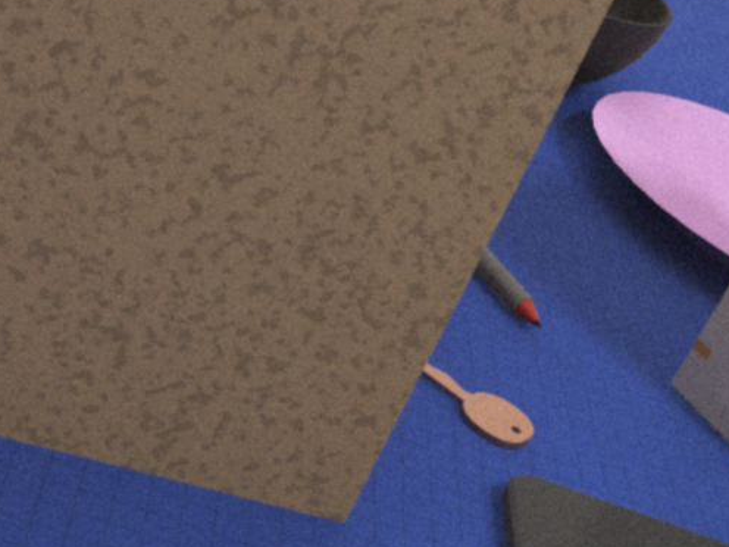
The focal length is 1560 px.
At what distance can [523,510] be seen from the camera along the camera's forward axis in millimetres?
485

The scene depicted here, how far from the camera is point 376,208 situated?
1.324 ft

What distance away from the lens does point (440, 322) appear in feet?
1.391

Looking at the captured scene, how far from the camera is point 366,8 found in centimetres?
37.5

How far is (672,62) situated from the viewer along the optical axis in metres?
1.020

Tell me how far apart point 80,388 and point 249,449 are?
0.050m

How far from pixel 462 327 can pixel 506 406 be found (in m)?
0.053

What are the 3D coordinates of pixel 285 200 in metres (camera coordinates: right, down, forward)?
(-0.020, -0.019, 0.400)

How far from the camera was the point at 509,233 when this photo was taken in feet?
2.234

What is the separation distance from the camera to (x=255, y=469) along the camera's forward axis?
1.455ft

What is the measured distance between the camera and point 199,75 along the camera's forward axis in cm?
38.0

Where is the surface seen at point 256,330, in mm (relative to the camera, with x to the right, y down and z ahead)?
(-29, 15, 419)

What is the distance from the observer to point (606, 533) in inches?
19.40

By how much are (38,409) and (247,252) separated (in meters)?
0.074

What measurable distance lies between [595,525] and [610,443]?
7.0 centimetres

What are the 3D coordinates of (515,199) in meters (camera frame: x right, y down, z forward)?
(0.069, -0.034, 0.716)
